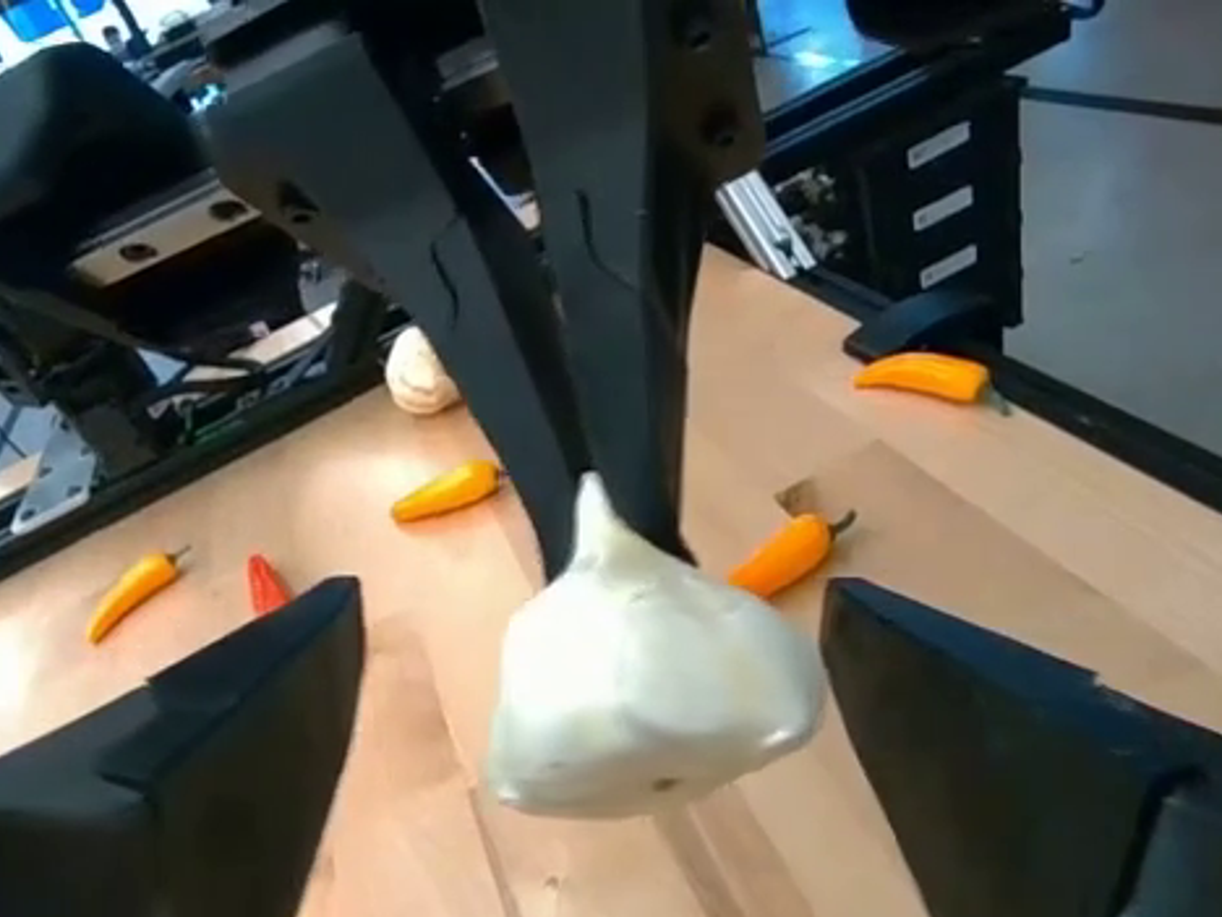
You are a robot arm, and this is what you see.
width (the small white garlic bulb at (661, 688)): 2.8 centimeters
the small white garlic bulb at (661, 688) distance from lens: 8.2 centimeters
